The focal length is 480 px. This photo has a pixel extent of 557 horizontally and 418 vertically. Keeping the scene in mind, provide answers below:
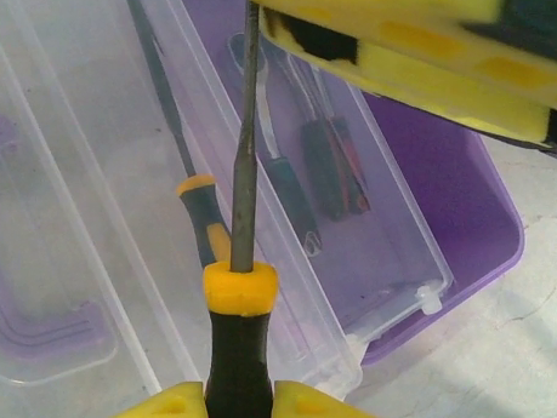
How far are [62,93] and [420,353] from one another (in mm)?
284

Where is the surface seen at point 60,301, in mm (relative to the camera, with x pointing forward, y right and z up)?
(241, -116, -49)

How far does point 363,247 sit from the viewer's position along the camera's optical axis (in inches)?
12.78

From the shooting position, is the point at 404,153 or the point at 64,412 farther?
the point at 404,153

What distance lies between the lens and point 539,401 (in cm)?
36.3

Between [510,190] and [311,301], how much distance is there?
0.987ft

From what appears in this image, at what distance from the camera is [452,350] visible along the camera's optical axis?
341mm

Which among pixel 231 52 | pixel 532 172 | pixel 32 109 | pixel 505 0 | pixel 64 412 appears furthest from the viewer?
pixel 532 172

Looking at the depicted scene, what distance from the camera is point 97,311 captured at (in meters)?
0.25

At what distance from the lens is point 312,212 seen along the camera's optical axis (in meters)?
0.32

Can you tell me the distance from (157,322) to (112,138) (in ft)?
0.36

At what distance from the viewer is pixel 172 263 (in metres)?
0.27

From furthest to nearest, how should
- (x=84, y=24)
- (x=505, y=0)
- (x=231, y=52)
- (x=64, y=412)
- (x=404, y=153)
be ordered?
(x=404, y=153) > (x=231, y=52) > (x=84, y=24) > (x=64, y=412) > (x=505, y=0)

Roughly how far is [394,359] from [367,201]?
108mm

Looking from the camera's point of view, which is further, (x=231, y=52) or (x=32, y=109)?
(x=231, y=52)

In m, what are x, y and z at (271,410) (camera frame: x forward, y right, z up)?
(0.079, -0.001, -0.034)

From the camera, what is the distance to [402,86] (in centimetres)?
9.8

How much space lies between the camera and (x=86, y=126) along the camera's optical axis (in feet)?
0.89

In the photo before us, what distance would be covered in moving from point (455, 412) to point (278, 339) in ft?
0.72

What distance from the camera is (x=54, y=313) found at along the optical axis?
0.782ft

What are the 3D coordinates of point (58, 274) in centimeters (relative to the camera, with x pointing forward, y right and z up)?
(24.4, -11.7, -3.5)

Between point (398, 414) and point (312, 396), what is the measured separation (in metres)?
0.26
